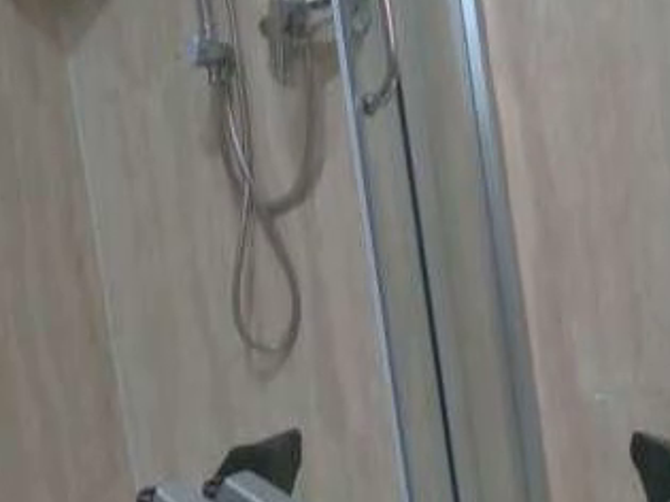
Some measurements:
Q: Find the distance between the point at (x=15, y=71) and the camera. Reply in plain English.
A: It's 130.3cm away.
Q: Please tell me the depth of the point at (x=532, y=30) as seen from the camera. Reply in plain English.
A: Estimated at 101.1cm.
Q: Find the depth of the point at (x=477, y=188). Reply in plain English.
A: 107.1cm or so.
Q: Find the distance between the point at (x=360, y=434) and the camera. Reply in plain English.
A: I'd say 119.8cm.
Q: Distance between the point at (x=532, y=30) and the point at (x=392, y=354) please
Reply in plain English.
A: Around 48.6cm.
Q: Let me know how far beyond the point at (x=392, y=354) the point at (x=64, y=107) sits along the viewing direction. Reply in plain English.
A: Estimated 64.2cm.
